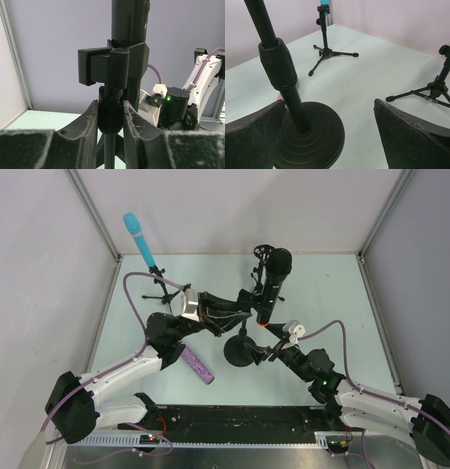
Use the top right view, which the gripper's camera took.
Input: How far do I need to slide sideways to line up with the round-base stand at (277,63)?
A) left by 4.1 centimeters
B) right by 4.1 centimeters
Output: A)
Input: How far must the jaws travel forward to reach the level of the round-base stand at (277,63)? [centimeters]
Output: 0.9 centimeters
